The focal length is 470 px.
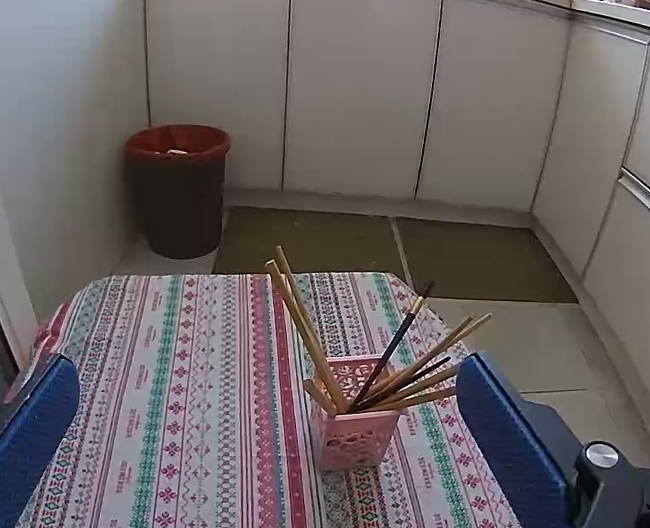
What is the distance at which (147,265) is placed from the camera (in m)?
1.161

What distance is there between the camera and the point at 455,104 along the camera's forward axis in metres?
1.241

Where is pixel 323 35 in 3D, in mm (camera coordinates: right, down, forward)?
(7, -602, 1132)

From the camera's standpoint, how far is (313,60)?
117.1 centimetres

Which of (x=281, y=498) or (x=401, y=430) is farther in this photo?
(x=401, y=430)

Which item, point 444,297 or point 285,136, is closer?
point 444,297

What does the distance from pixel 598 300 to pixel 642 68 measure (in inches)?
22.26

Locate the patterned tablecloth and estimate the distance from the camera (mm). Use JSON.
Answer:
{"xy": [195, 462], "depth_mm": 443}

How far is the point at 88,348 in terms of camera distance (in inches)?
21.75

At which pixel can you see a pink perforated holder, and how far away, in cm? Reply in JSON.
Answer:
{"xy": [356, 428], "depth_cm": 41.5}

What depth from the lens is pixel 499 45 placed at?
3.731ft

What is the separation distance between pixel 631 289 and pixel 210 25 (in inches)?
48.69

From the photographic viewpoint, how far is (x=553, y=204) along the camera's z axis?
1.286m

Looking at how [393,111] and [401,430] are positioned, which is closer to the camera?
[401,430]

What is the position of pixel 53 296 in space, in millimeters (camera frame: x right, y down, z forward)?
(-527, 73, 802)

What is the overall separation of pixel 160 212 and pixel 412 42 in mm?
806

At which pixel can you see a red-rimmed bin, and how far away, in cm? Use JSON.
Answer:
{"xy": [178, 190], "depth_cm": 108.0}

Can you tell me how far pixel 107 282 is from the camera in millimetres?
669

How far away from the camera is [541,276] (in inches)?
50.06

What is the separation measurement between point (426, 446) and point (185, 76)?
1.123 metres
